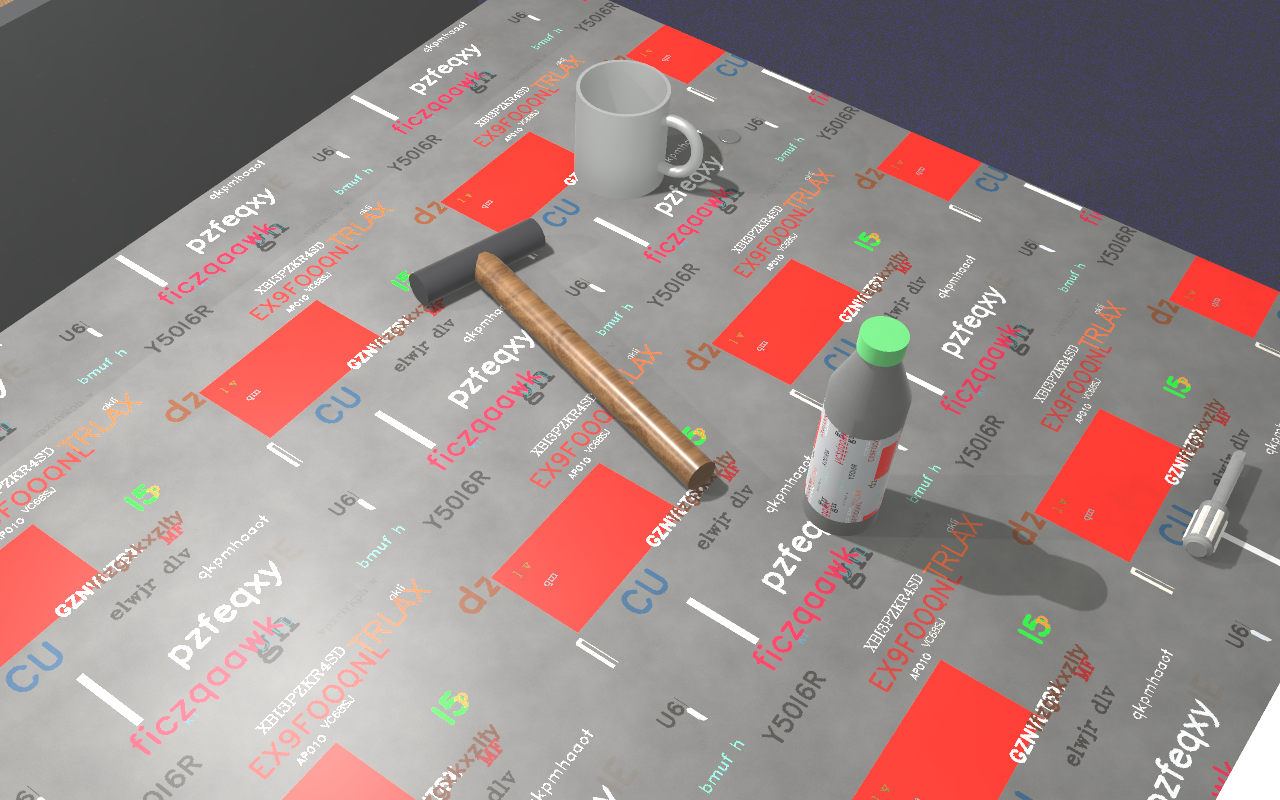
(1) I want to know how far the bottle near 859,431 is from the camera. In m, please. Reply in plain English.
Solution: Along the camera's viewing axis, the bottle near 859,431 is 0.863 meters out.
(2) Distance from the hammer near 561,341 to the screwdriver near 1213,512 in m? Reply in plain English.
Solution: Measured point to point, the screwdriver near 1213,512 and the hammer near 561,341 are 0.468 meters apart.
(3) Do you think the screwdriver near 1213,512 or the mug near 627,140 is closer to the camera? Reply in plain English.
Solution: In this photo, of the screwdriver near 1213,512 and the mug near 627,140, the one closer to the camera is the screwdriver.
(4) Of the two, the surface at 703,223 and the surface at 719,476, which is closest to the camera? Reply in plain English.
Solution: Measured from the camera, the closer of the surface at 703,223 and the surface at 719,476 is the surface at 719,476.
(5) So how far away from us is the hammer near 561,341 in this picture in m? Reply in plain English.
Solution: From where the picture was taken, the hammer near 561,341 is about 1.018 meters away.
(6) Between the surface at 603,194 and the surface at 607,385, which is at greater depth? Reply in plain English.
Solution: Between the surface at 603,194 and the surface at 607,385, the more distant from the lens is the surface at 603,194.
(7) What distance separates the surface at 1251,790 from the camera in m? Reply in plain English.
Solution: In camera coordinates, the surface at 1251,790 has a depth of 0.512 meters.
